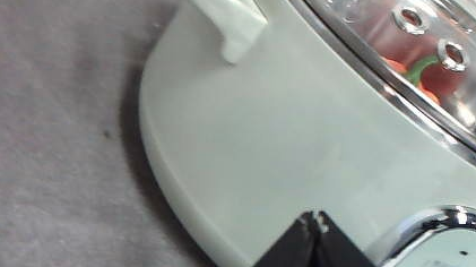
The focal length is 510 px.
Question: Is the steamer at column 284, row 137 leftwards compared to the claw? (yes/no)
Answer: Yes.

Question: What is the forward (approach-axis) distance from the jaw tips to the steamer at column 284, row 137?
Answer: Around 8.4 centimeters.

